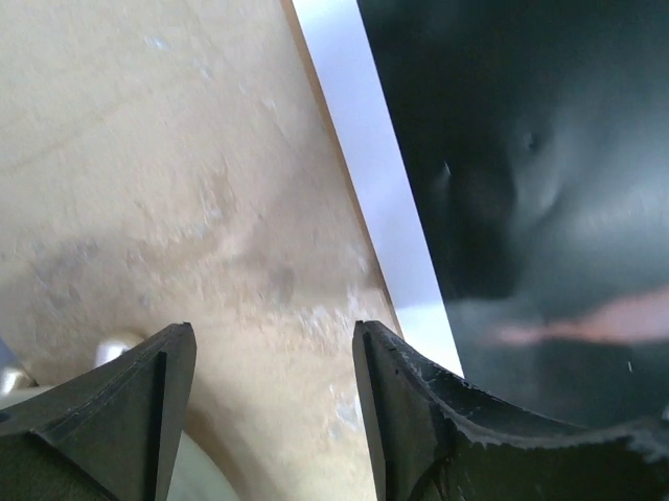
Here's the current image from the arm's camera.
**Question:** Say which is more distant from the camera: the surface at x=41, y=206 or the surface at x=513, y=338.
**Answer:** surface at x=41, y=206

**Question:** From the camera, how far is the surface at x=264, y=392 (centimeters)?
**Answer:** 20.8

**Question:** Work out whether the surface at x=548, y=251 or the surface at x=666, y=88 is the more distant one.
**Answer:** surface at x=548, y=251

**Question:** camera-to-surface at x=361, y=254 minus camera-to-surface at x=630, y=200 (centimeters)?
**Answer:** 3.2

